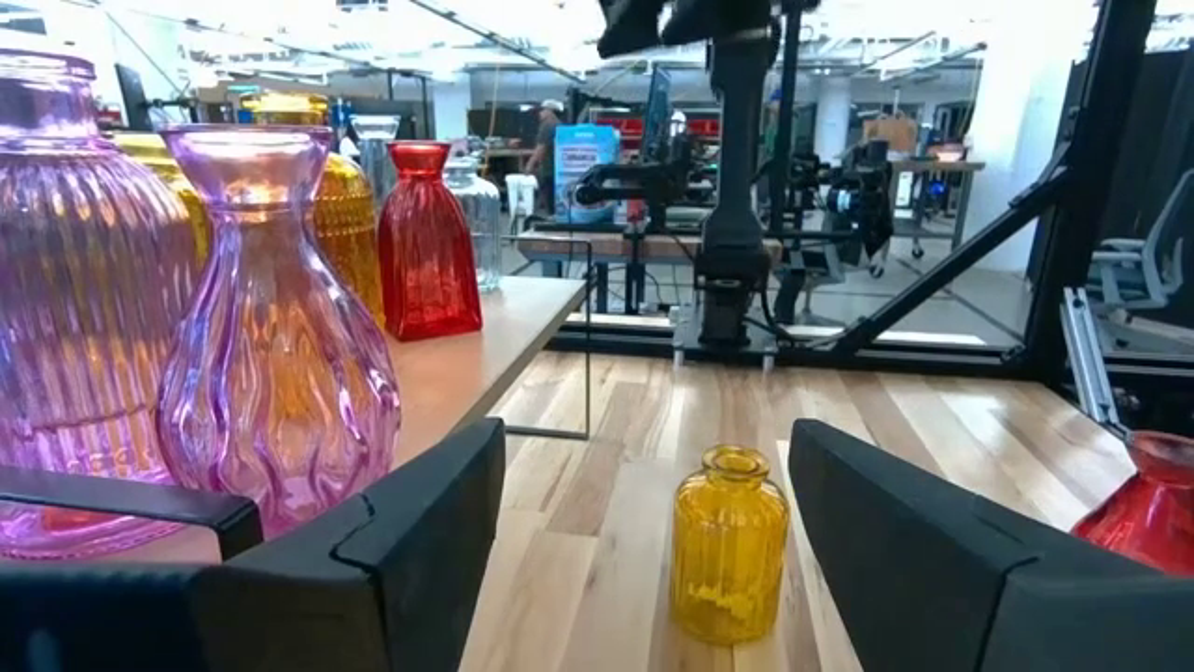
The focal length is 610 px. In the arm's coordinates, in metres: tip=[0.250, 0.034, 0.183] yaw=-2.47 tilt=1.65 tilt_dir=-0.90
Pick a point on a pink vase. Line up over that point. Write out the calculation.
Pink vase: pixel (77, 297)
Where the gripper would land: below the picture
Error right in the picture ≈ -0.145 m
Error up in the picture ≈ 0.052 m
Picture right, in the arm's axes = (cos(yaw), sin(yaw)) = (cos(-2.47), sin(-2.47)) = (-0.783, -0.622)
Picture up, in the arm's axes = (-sin(yaw), cos(yaw)) = (0.622, -0.783)
Move = error right * picture right + error up * picture up = -0.145 * (-0.783, -0.622) + 0.052 * (0.622, -0.783) = (0.146, 0.049) m
Goal = tip + move = (0.250, 0.034) + (0.146, 0.049) = (0.396, 0.083) m
Length of the move = sqrt(0.146^2 + 0.049^2) = 0.154 m
Lined up to begin with (within 0.02 m)? 0.154 >= 0.02, so no
